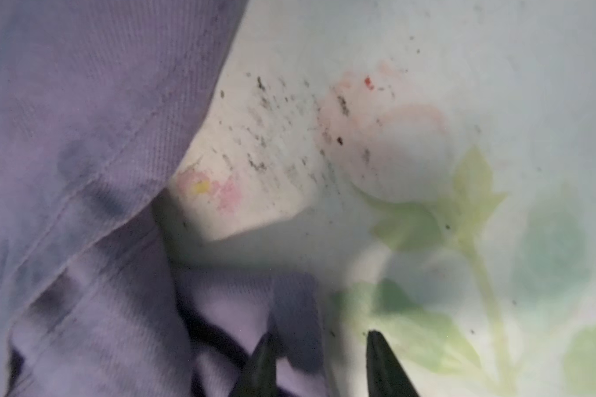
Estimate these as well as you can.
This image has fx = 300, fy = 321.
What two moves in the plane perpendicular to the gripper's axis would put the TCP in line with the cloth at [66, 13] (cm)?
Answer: 7.6 cm left and 8.8 cm up
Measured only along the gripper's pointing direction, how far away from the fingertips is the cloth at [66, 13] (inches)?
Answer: 1.7 in
